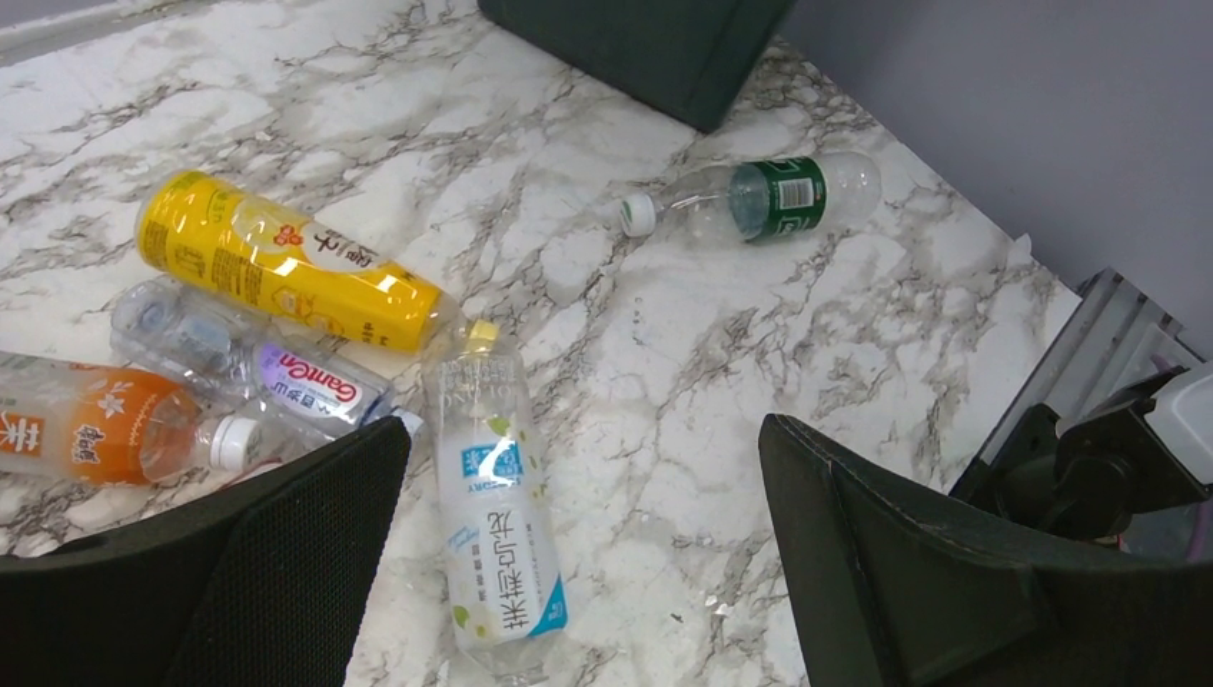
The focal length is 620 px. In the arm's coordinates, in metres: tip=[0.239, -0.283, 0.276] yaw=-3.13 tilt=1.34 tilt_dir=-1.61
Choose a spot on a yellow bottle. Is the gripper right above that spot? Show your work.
Yellow bottle: pixel (286, 264)
Going straight down, the gripper lands at: (511, 556)
Gap right in the picture ≈ -0.145 m
Gap up in the picture ≈ 0.163 m
Picture right, in the arm's axes = (cos(yaw), sin(yaw)) = (cos(-3.13), sin(-3.13)) = (-1.000, -0.012)
Picture up, in the arm's axes = (-sin(yaw), cos(yaw)) = (0.012, -1.000)
Move = gap right · picture right + gap up · picture up = -0.145 · (-1.000, -0.012) + 0.163 · (0.012, -1.000) = (0.147, -0.161) m
Goal = tip + move = (0.239, -0.283) + (0.147, -0.161) = (0.386, -0.444) m
Distance to move = √(0.147² + (-0.161)²) = 0.218 m
Lined up (within 0.02 m)? 0.218 ≥ 0.02, so no
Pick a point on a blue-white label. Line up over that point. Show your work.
Blue-white label: pixel (492, 517)
Going straight down, the gripper lands at: (511, 556)
Gap right in the picture ≈ -0.012 m
Gap up in the picture ≈ 0.019 m
Picture right, in the arm's axes = (cos(yaw), sin(yaw)) = (cos(-3.13), sin(-3.13)) = (-1.000, -0.012)
Picture up, in the arm's axes = (-sin(yaw), cos(yaw)) = (0.012, -1.000)
Move = gap right · picture right + gap up · picture up = -0.012 · (-1.000, -0.012) + 0.019 · (0.012, -1.000) = (0.012, -0.019) m
Goal = tip + move = (0.239, -0.283) + (0.012, -0.019) = (0.251, -0.302) m
Distance to move = √(0.012² + (-0.019)²) = 0.022 m
Lined up before moving (within 0.02 m)? 0.022 ≥ 0.02, so no
